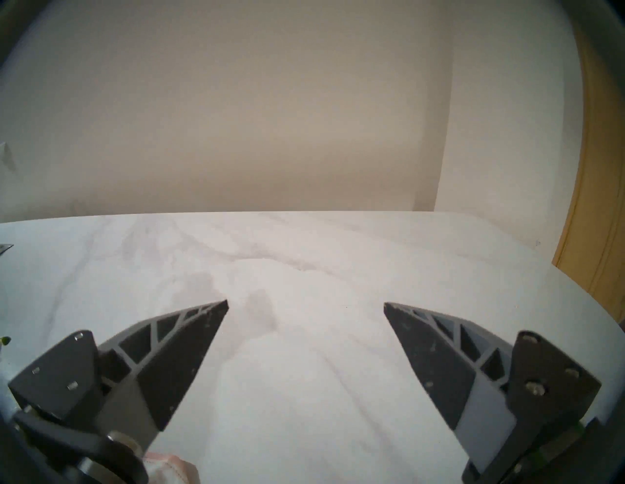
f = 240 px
Checking: how far is the spot at (512, 264) from my camera right now? Roughly is fine.
approximately 483 mm
How far from the spot at (146, 156) is the spot at (439, 442)? Roughly is fine.
approximately 1161 mm
What distance separates the spot at (144, 282) from the camera? Roughly is fine.
approximately 427 mm
What's the distance to the spot at (146, 156) from the camera position? Roughly is fine.
approximately 876 mm
Could you check which is nearer to the camera, the spot at (439, 442) or the spot at (539, 251)?
the spot at (439, 442)
